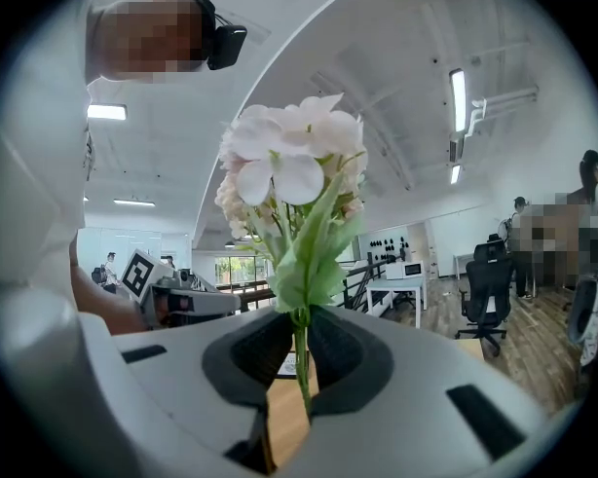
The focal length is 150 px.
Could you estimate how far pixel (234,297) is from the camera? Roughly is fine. 7 inches
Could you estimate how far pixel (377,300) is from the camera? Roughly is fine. 104 inches
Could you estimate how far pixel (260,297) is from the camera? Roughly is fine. 43 inches
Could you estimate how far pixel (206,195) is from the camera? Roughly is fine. 65 inches
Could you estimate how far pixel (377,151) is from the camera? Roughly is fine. 110 inches
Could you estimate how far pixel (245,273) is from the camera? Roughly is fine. 318 inches
